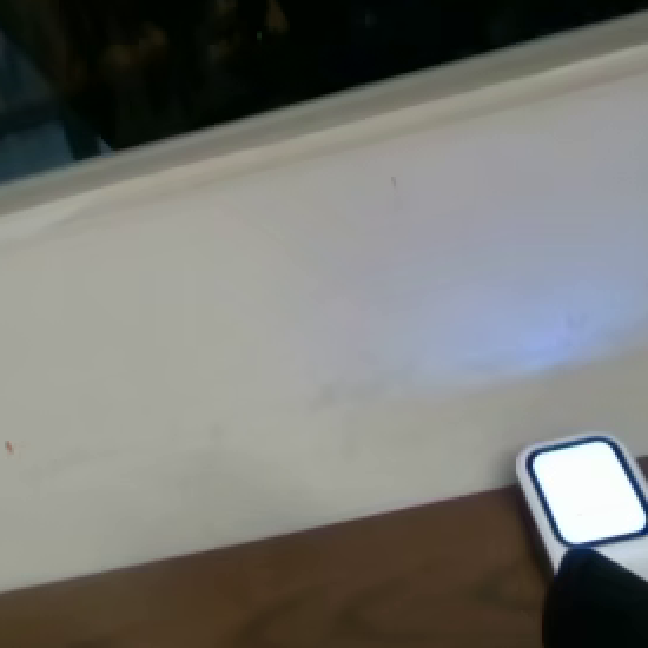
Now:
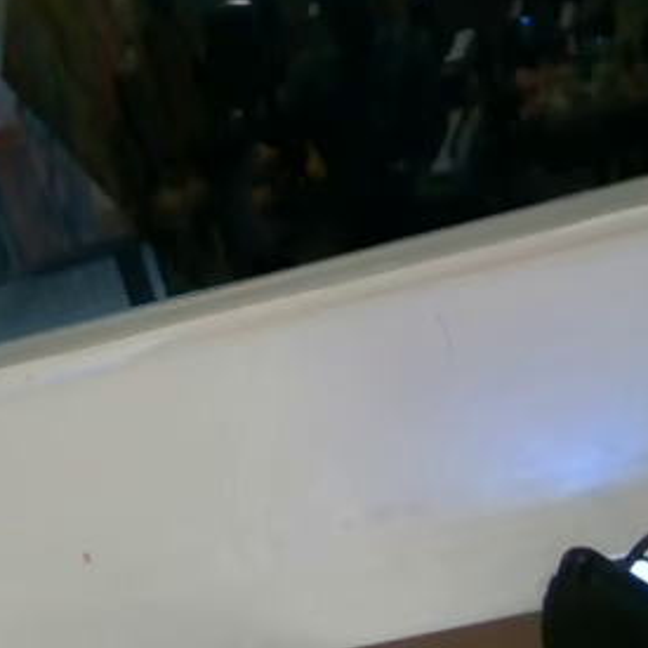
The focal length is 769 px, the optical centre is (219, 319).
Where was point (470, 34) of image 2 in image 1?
out of view
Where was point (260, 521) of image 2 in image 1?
[198, 406]
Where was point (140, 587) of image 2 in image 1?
[71, 476]
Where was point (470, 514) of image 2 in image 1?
[423, 395]
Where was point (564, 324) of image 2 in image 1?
[535, 185]
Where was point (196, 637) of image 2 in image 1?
[134, 524]
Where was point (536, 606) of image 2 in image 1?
[488, 486]
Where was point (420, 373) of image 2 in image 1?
[373, 243]
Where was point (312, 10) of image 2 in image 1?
out of view
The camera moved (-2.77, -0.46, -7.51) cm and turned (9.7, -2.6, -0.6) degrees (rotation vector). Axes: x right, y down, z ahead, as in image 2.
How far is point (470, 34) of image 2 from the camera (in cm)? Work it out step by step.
In image 1: out of view, so can't triangulate
Depth by eye ≈ 58.2 cm
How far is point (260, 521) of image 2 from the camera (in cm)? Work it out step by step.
In image 1: (198, 406)
Lens distortion: small
With the camera's turn undone = (198, 406) rotated by (-9.7, 2.6, 0.6) degrees = (231, 542)
Shift in x = 231 − 260 = -29 px
Pixels from centre = 231 − 219 = 12 px
Depth = (focal length × move right − pixels from centre × move ahead) / shift = (769 × (-2.77) − 12 × (-7.51)) / (-29) = (-2130.13 − (-90.12)) / (-29) = -2040.01 / (-29) = 70.3 cm
